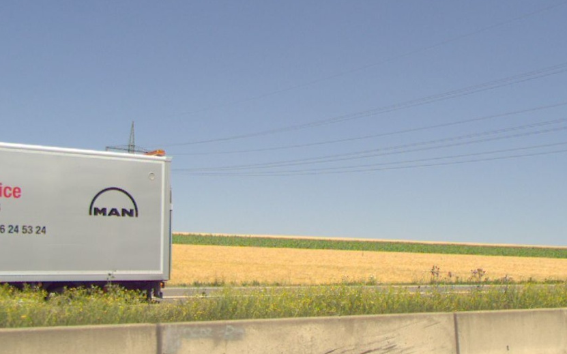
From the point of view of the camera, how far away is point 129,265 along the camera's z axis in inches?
548

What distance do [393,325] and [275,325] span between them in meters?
1.46

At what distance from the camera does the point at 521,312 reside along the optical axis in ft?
26.6

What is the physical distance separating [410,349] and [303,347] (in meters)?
1.33

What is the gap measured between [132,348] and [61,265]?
8.43 m

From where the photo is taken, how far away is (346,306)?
8.29 meters

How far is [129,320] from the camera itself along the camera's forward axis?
558cm

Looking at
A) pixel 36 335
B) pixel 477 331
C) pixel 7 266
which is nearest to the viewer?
pixel 36 335

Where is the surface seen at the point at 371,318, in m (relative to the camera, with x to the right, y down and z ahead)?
(0.91, 1.42, 6.90)

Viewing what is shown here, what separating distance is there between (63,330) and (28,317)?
431 mm

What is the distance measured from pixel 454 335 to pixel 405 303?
2.04ft

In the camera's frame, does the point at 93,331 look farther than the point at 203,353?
No

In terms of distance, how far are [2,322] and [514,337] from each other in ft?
18.7

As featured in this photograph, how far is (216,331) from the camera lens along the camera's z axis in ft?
19.5

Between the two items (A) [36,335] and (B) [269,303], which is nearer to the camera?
(A) [36,335]

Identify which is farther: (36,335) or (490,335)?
(490,335)

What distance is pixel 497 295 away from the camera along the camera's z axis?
10088 mm

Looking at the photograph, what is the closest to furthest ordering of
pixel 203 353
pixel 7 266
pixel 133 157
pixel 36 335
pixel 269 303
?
pixel 36 335
pixel 203 353
pixel 269 303
pixel 7 266
pixel 133 157

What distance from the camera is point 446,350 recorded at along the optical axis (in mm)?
7365

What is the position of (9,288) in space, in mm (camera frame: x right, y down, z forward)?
(-3158, 1241, 7602)

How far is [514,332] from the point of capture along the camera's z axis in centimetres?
794

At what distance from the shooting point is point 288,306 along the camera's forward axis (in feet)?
22.9

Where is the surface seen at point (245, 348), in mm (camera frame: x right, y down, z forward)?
(-348, 1529, 6100)
